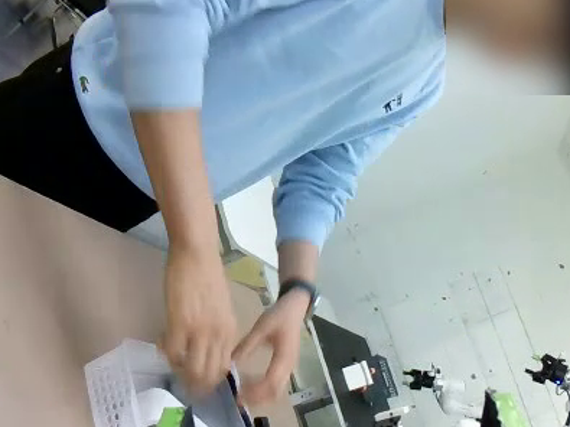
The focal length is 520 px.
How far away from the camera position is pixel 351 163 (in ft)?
2.747

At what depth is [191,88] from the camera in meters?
0.509

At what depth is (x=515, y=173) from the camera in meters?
3.257

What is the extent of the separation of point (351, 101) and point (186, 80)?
288mm

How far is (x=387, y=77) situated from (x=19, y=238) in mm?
521

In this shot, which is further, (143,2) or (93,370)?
(93,370)

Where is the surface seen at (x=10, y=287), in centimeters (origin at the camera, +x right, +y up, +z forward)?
(-30.1, -7.6, 51.5)

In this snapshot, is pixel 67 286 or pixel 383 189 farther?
pixel 383 189

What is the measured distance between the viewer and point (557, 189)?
3112 mm

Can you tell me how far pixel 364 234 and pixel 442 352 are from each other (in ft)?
3.091

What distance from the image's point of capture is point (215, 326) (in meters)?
0.520

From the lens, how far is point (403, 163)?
307.3 centimetres

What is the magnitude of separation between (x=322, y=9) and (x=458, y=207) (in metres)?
2.916

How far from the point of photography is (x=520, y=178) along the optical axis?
323.6 centimetres

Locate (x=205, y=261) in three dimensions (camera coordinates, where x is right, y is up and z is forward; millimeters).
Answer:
(-80, -48, 519)

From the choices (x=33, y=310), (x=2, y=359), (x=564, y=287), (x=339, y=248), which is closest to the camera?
(x=2, y=359)

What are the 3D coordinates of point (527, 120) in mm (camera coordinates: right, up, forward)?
(1480, 593, 2948)

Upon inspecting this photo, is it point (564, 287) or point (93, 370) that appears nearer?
point (93, 370)

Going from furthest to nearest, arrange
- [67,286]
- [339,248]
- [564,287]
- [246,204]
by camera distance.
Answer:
[339,248] > [564,287] > [246,204] > [67,286]

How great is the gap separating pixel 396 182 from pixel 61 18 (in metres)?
2.187

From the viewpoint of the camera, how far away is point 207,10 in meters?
0.517

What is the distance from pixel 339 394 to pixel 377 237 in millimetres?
1719

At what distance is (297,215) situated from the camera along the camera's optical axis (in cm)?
80.6
